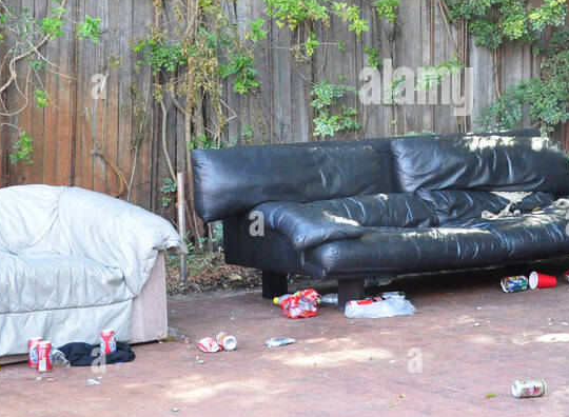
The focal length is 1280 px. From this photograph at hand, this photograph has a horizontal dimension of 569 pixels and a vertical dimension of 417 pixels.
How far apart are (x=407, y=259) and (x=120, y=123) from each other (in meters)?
2.64

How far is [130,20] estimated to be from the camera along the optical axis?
30.0 ft

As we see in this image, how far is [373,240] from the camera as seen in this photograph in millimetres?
7575

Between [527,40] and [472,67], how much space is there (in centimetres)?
51

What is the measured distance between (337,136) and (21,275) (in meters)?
4.13

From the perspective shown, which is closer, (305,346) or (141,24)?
(305,346)

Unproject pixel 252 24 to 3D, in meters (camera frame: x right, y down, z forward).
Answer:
(-0.23, -1.33, 9.22)

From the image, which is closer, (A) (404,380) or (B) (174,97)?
(A) (404,380)

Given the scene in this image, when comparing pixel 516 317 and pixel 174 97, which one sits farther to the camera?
pixel 174 97

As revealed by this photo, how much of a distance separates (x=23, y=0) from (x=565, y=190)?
3988mm

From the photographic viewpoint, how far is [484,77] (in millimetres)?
10612

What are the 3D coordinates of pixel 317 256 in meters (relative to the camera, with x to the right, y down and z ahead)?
(0.20, 0.28, 7.47)

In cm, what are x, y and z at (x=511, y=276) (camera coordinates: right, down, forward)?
(155, 47, 865)

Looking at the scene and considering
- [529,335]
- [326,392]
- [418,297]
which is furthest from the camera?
[418,297]

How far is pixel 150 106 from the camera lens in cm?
927

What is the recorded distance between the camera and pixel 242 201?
797cm

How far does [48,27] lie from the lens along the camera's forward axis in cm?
848

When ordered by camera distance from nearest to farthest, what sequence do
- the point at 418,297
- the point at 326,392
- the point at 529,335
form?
the point at 326,392 < the point at 529,335 < the point at 418,297

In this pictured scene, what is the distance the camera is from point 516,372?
19.5 feet

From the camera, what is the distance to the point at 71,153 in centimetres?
903

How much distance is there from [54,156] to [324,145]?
190 centimetres

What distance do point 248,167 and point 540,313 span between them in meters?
2.03

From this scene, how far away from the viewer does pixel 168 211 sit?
9.47 m
